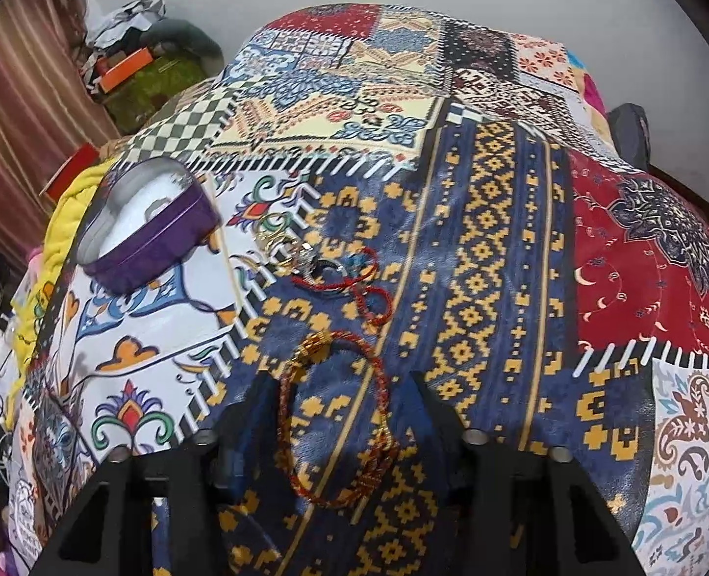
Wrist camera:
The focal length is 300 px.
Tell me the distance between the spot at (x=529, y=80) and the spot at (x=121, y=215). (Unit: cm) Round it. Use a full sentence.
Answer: The spot at (x=529, y=80) and the spot at (x=121, y=215) sit about 61 cm from each other.
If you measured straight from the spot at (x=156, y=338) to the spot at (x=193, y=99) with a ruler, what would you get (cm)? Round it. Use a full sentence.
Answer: In the real scene, the spot at (x=156, y=338) and the spot at (x=193, y=99) are separated by 104 cm, point to point.
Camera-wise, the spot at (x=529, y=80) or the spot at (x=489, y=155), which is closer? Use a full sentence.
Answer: Out of the spot at (x=529, y=80) and the spot at (x=489, y=155), closest to the camera is the spot at (x=489, y=155).
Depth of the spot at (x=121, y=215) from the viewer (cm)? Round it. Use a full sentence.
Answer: Relative to the camera, the spot at (x=121, y=215) sits at a depth of 17 cm.
